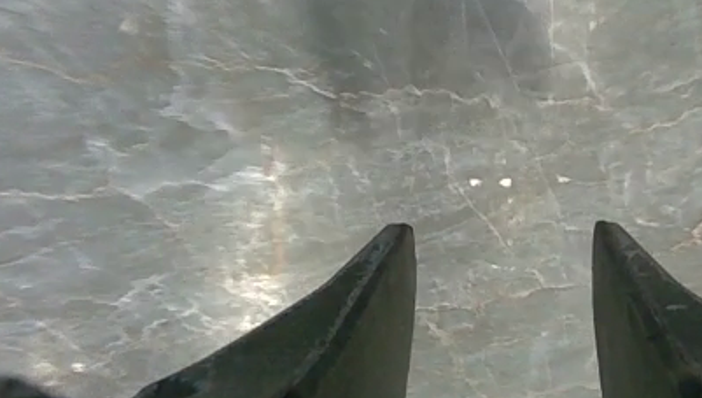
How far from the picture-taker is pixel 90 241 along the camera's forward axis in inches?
7.30

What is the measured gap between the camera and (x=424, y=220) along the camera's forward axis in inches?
7.19

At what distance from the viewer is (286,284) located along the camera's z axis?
0.197 m

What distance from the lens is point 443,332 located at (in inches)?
8.37

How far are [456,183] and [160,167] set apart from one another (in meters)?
0.064

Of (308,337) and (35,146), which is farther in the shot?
(35,146)

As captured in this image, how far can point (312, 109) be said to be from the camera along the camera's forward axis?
0.525ft

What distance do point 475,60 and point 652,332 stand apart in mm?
79

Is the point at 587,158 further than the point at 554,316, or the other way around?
the point at 554,316

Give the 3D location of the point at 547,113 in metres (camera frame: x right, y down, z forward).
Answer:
(0.043, -0.019, 0.161)

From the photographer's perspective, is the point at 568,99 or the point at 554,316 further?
the point at 554,316

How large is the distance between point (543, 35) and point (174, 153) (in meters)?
0.080

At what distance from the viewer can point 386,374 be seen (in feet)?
0.355

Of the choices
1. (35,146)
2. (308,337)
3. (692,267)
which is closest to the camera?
(308,337)

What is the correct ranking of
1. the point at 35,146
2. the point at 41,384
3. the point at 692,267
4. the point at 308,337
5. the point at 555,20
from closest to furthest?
the point at 308,337 < the point at 555,20 < the point at 35,146 < the point at 692,267 < the point at 41,384

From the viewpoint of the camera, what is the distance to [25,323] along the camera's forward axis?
0.672 ft

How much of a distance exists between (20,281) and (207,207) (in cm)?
4.9

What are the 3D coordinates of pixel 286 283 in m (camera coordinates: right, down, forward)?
(-0.015, 0.021, 0.197)

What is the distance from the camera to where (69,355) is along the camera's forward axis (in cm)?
21.3

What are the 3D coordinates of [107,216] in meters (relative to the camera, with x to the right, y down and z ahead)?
(-0.052, 0.003, 0.180)

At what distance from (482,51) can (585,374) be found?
0.412ft

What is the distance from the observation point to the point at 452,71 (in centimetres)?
15.3

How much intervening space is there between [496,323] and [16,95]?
0.128 meters
